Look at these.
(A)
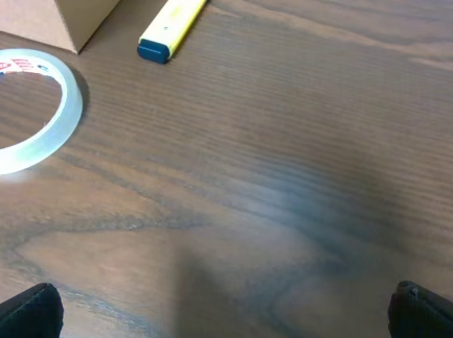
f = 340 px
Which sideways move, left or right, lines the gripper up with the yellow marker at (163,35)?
left
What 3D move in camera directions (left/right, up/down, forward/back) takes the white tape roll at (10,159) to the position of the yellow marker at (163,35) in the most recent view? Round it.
right 8 cm, up 9 cm, forward 5 cm
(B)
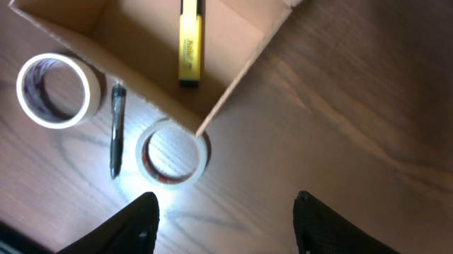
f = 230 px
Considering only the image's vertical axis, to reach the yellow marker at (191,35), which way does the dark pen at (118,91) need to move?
up
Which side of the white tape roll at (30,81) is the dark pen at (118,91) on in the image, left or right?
right
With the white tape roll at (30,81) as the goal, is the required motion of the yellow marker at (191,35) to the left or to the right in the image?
left
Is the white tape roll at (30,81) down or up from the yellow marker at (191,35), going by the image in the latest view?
down
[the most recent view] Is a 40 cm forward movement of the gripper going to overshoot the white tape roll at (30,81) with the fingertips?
yes
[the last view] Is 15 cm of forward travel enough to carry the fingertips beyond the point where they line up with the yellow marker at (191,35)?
no
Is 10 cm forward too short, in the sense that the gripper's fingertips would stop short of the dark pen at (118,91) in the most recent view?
yes
